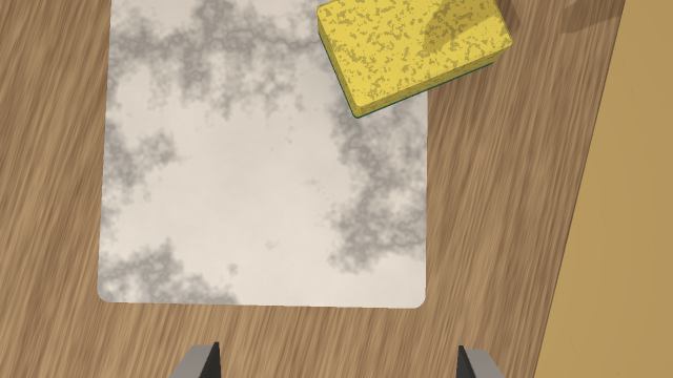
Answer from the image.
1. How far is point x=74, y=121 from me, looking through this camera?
Around 33 cm
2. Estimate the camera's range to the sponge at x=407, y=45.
Around 30 cm
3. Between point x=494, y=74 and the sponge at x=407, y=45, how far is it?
Around 8 cm
